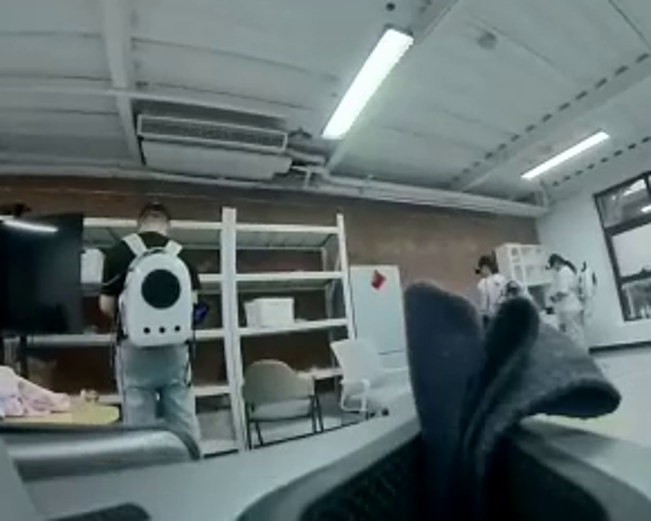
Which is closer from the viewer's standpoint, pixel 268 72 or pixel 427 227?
pixel 268 72

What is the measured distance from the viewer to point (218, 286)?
3.00 metres

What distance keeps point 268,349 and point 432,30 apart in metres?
2.94

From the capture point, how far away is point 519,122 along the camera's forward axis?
302.7cm

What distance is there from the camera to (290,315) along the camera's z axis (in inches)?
113.48

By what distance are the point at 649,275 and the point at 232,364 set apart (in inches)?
198.05

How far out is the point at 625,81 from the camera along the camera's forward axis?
2.00 meters

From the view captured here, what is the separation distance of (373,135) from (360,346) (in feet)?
7.00

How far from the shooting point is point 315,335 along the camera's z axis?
344.0 centimetres

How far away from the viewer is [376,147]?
12.077ft

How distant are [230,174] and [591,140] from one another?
374.7 cm

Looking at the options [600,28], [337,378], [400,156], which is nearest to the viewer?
[600,28]

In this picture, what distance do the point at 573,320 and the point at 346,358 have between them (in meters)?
3.08

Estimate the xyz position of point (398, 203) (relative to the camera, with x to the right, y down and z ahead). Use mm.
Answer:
(908, -742, 4273)

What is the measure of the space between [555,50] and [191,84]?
117.19 inches

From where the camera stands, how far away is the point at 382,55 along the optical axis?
6.247 ft

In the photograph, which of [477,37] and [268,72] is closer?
[477,37]

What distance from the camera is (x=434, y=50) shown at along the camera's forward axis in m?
2.26

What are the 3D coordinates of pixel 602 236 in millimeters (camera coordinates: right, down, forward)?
(3926, -335, 3748)

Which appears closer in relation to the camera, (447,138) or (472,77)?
(472,77)

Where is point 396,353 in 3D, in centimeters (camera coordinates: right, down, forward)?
(62.6, 88.1, 310.0)

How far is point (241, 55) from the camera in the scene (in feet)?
7.88

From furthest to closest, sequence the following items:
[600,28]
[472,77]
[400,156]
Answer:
[400,156] → [472,77] → [600,28]
